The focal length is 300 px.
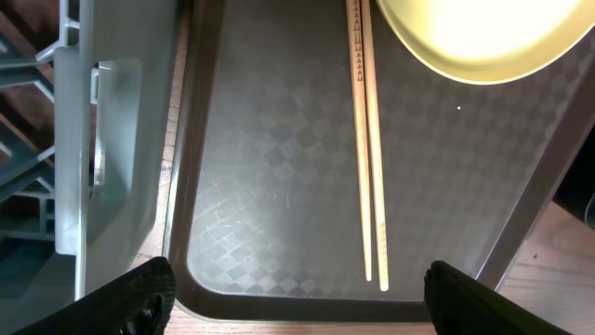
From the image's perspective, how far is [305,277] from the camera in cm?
24.6

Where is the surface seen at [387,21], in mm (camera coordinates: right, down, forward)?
(51, -86, 177)

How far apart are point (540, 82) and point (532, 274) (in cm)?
21.2

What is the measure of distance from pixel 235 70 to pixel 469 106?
0.17 meters

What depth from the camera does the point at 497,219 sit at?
271 millimetres

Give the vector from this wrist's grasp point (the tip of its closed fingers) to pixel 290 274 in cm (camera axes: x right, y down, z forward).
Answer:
(-0.7, 5.2, 14.7)

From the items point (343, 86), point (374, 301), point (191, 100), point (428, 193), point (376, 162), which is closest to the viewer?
point (191, 100)

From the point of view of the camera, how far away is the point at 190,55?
16.3 centimetres

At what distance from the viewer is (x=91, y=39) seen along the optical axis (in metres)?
0.08

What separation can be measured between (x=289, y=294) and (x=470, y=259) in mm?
174

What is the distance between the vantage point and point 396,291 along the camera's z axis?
0.909 feet

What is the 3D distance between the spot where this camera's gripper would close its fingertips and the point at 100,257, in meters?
0.08

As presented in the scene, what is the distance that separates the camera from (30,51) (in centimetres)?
15.1

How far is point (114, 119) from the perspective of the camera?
0.395 feet

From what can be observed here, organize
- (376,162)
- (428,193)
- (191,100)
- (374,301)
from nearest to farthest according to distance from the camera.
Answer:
(191,100) → (376,162) → (428,193) → (374,301)

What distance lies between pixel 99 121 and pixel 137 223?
2.52 inches

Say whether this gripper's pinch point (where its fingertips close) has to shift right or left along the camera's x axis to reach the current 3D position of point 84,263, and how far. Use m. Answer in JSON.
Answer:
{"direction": "left", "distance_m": 0.072}

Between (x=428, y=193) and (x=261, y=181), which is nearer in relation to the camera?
(x=261, y=181)

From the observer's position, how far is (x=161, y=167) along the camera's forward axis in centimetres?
18.7

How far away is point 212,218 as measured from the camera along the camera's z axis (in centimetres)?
20.8

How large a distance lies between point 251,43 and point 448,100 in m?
0.14

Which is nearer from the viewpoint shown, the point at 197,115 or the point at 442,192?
the point at 197,115

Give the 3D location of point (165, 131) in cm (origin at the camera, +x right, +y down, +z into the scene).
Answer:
(-8.0, -2.1, 17.8)

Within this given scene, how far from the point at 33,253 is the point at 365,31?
0.772 ft

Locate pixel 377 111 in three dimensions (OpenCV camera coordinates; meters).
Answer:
(0.053, -0.039, 0.206)

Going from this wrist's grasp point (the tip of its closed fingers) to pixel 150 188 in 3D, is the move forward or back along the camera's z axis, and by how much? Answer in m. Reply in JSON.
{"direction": "forward", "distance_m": 0.077}

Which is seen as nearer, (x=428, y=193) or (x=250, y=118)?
(x=250, y=118)
